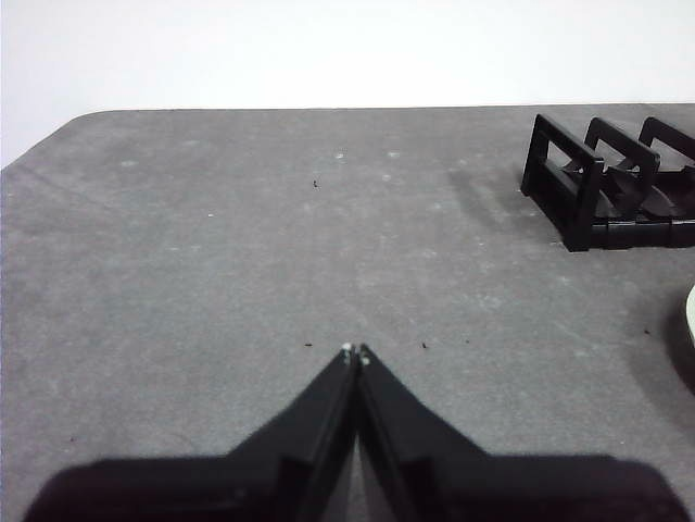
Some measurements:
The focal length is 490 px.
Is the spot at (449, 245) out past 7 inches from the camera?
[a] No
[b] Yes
b
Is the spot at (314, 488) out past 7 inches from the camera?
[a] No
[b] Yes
a
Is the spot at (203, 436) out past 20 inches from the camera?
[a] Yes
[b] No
b
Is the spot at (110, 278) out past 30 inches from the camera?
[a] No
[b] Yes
a
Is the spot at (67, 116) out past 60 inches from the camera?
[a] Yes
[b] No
b
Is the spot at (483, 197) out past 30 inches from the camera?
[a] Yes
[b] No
b
